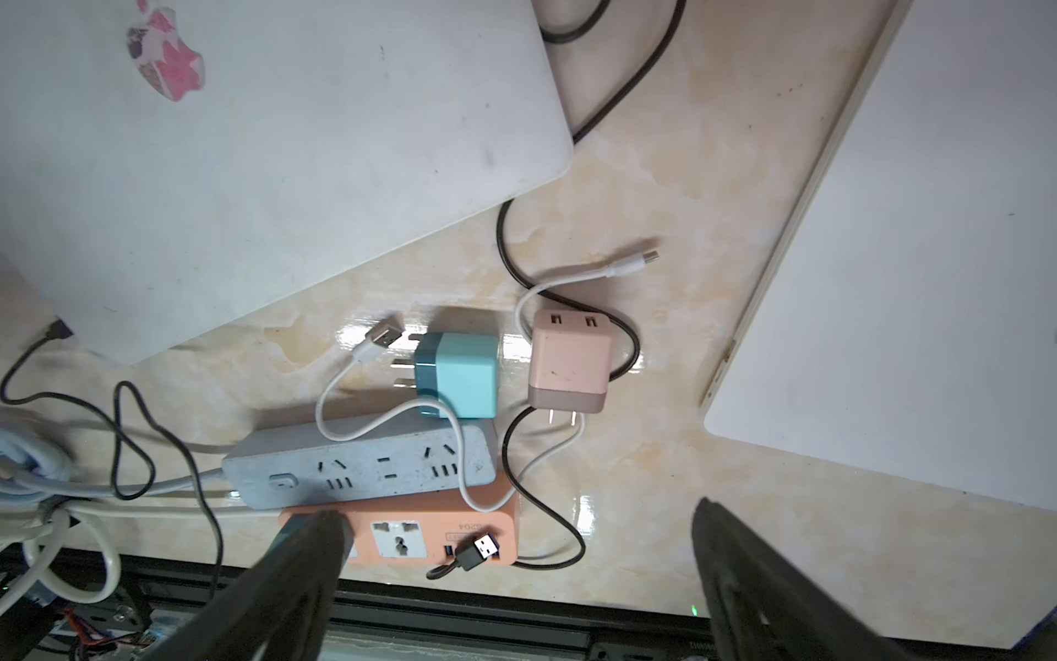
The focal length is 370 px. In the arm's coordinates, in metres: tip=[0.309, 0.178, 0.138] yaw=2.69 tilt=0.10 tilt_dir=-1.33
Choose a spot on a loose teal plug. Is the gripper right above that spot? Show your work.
Loose teal plug: pixel (458, 375)
Where the gripper would land: (533, 344)
Offset right in the picture ≈ -0.041 m
Offset up in the picture ≈ -0.019 m
Picture right, in the arm's axes = (cos(yaw), sin(yaw)) = (cos(2.69), sin(2.69)) = (-0.900, 0.436)
Picture up, in the arm's axes = (-sin(yaw), cos(yaw)) = (-0.436, -0.900)
Move = offset right × picture right + offset up × picture up = -0.041 × (-0.900, 0.436) + (-0.019) × (-0.436, -0.900) = (0.045, -0.001) m
New position = tip + move = (0.309, 0.178) + (0.045, -0.001) = (0.354, 0.177) m
Distance to move = √(0.045² + (-0.001)²) = 0.045 m
Lined up (within 0.02 m)? 0.045 ≥ 0.02, so no
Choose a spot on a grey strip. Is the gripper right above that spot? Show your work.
Grey strip: pixel (366, 464)
Where the gripper would land: (533, 344)
Offset right in the picture ≈ -0.102 m
Offset up in the picture ≈ -0.081 m
Picture right, in the arm's axes = (cos(yaw), sin(yaw)) = (cos(2.69), sin(2.69)) = (-0.900, 0.436)
Picture up, in the arm's axes = (-sin(yaw), cos(yaw)) = (-0.436, -0.900)
Move = offset right × picture right + offset up × picture up = -0.102 × (-0.900, 0.436) + (-0.081) × (-0.436, -0.900) = (0.127, 0.028) m
New position = tip + move = (0.309, 0.178) + (0.127, 0.028) = (0.436, 0.206) m
Distance to move = √(0.127² + 0.028²) = 0.130 m
Lined up (within 0.02 m)? 0.130 ≥ 0.02, so no
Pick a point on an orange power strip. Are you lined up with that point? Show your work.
Orange power strip: pixel (434, 513)
Where the gripper would land: (533, 344)
Offset right in the picture ≈ -0.061 m
Offset up in the picture ≈ -0.114 m
Picture right, in the arm's axes = (cos(yaw), sin(yaw)) = (cos(2.69), sin(2.69)) = (-0.900, 0.436)
Picture up, in the arm's axes = (-sin(yaw), cos(yaw)) = (-0.436, -0.900)
Move = offset right × picture right + offset up × picture up = -0.061 × (-0.900, 0.436) + (-0.114) × (-0.436, -0.900) = (0.105, 0.076) m
New position = tip + move = (0.309, 0.178) + (0.105, 0.076) = (0.414, 0.254) m
Distance to move = √(0.105² + 0.076²) = 0.130 m
Lined up (within 0.02 m)? 0.130 ≥ 0.02, so no
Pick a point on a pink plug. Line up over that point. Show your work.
Pink plug: pixel (567, 359)
Where the gripper would land: (533, 344)
Offset right in the picture ≈ 0.018 m
Offset up in the picture ≈ -0.008 m
Picture right, in the arm's axes = (cos(yaw), sin(yaw)) = (cos(2.69), sin(2.69)) = (-0.900, 0.436)
Picture up, in the arm's axes = (-sin(yaw), cos(yaw)) = (-0.436, -0.900)
Move = offset right × picture right + offset up × picture up = 0.018 × (-0.900, 0.436) + (-0.008) × (-0.436, -0.900) = (-0.013, 0.015) m
New position = tip + move = (0.309, 0.178) + (-0.013, 0.015) = (0.296, 0.193) m
Distance to move = √((-0.013)² + 0.015²) = 0.01985 m
Lined up to begin with (within 0.02 m)? 0.01985 < 0.02, so yes
